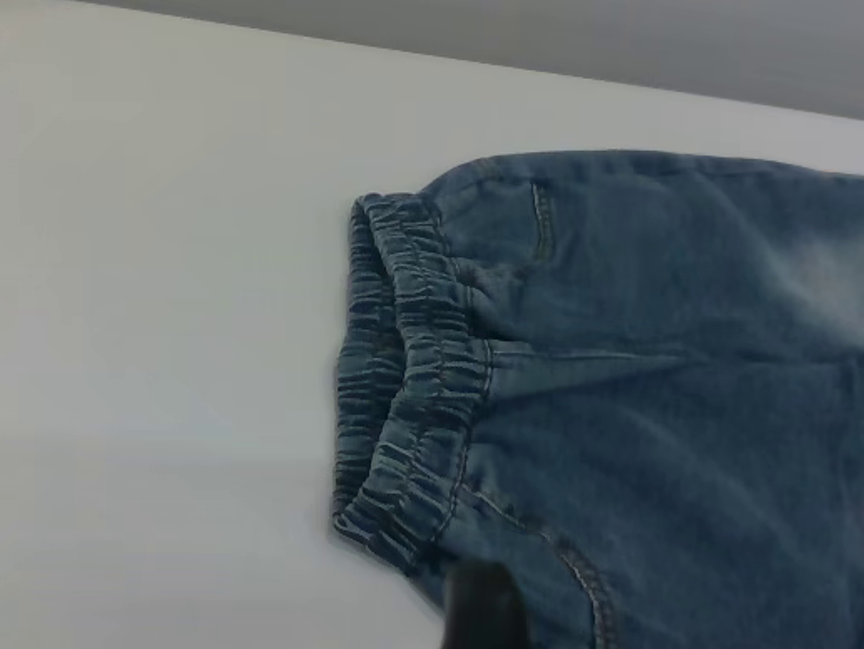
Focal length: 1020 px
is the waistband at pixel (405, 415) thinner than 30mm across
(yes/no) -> No.
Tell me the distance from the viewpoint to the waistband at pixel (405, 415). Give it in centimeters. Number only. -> 50.2
